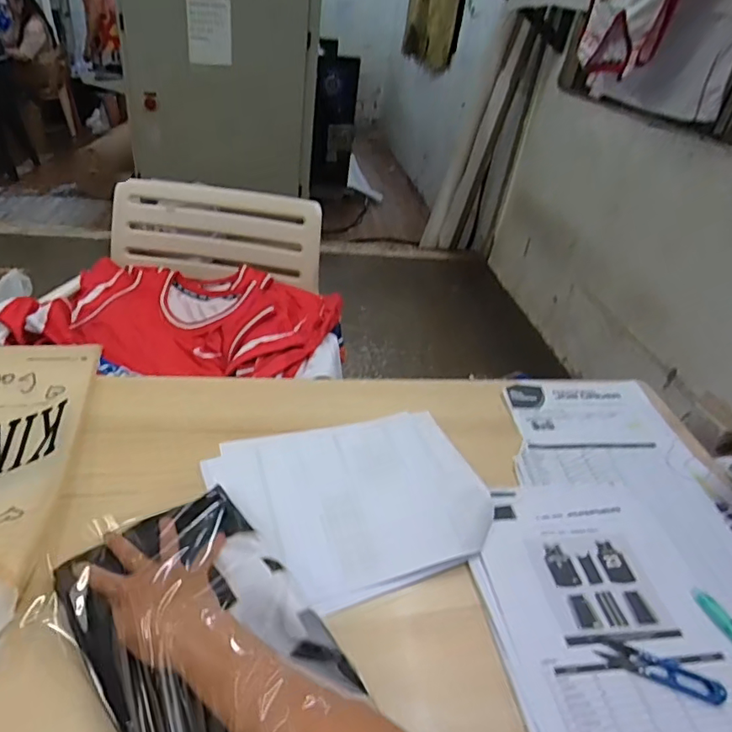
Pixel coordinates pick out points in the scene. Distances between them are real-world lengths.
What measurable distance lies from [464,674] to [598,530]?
22.6cm

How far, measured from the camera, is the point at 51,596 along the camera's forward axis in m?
0.437

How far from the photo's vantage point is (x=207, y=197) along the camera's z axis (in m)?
1.045

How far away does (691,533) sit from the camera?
604 millimetres

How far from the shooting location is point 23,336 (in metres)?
0.799

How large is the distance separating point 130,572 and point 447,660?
0.290 metres

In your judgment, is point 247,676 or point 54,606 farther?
point 54,606

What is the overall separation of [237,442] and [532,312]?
227.6cm

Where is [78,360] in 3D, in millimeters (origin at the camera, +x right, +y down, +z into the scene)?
(-392, -7, 681)

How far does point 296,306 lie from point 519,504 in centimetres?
57.8

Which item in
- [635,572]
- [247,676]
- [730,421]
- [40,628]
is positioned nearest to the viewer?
[247,676]

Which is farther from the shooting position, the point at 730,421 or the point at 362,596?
the point at 730,421

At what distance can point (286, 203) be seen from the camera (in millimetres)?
1030

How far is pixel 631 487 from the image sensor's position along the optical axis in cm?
64.9

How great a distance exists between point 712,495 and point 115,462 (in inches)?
27.80

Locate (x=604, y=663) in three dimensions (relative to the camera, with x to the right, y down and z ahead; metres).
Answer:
(0.209, 0.264, 0.480)

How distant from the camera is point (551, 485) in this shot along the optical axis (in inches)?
25.23

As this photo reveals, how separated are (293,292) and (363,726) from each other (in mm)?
833

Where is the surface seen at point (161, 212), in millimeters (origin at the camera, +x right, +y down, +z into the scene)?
(-420, -313, 1049)

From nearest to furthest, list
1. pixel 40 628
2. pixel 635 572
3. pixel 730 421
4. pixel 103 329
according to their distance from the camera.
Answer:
1. pixel 40 628
2. pixel 635 572
3. pixel 103 329
4. pixel 730 421

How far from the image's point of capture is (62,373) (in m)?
0.650

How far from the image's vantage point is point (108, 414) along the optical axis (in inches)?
24.43

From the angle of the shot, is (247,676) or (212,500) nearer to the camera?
(247,676)
